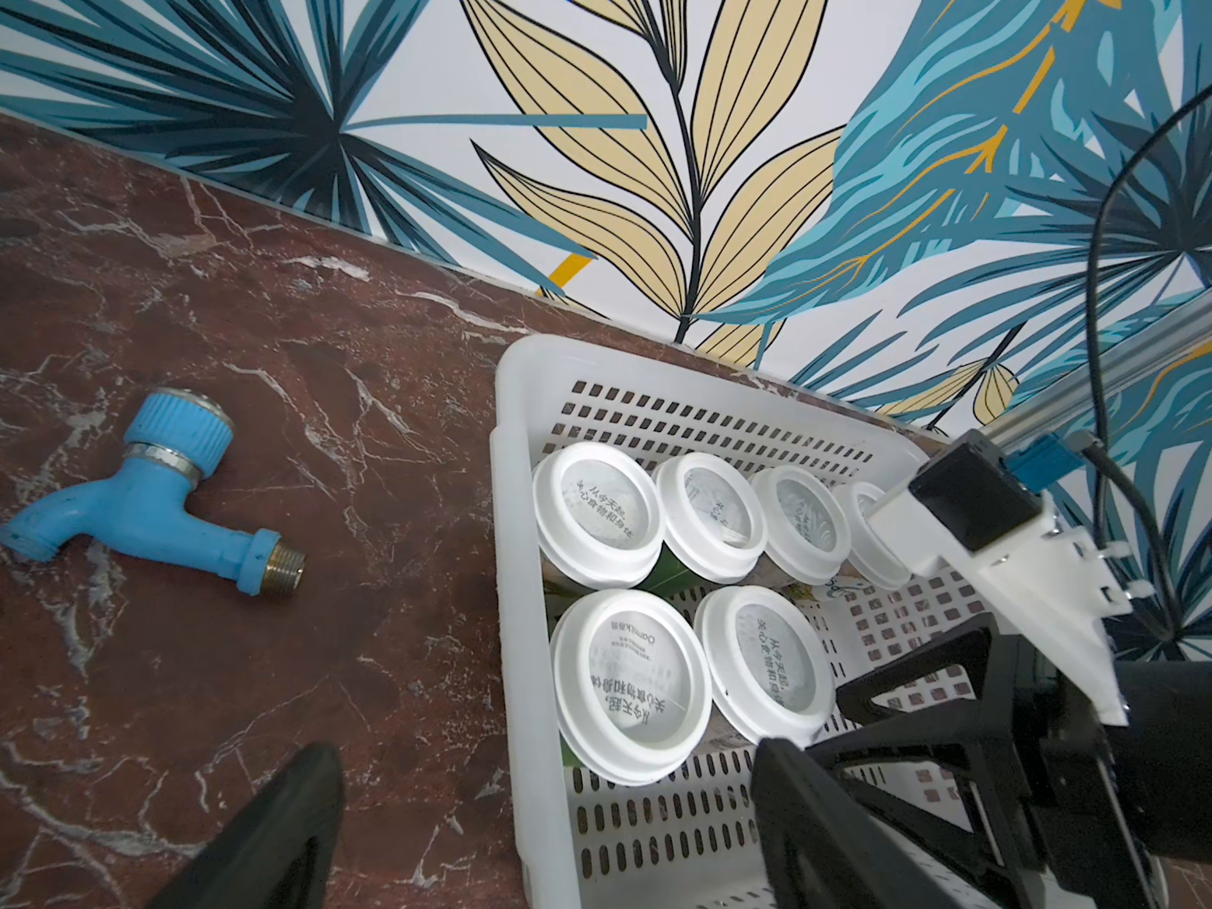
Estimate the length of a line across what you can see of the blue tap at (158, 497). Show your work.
Physical size ≈ 7.1 cm
Edge pixels: (149, 559), (176, 389)
Apparent size = √((176 - 149)² + (559 - 389)²) = 172 px
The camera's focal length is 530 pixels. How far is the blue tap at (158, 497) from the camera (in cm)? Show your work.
Distance from the camera = focal length · physical size / apparent size = 530 · 7.1 / 172 = 21.9 cm
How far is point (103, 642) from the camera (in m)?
0.211
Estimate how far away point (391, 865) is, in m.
0.215
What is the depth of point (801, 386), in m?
0.639
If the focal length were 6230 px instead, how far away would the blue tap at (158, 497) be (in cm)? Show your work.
Distance from the camera = focal length · physical size / apparent size = 6230 · 7.1 / 172 = 257.2 cm
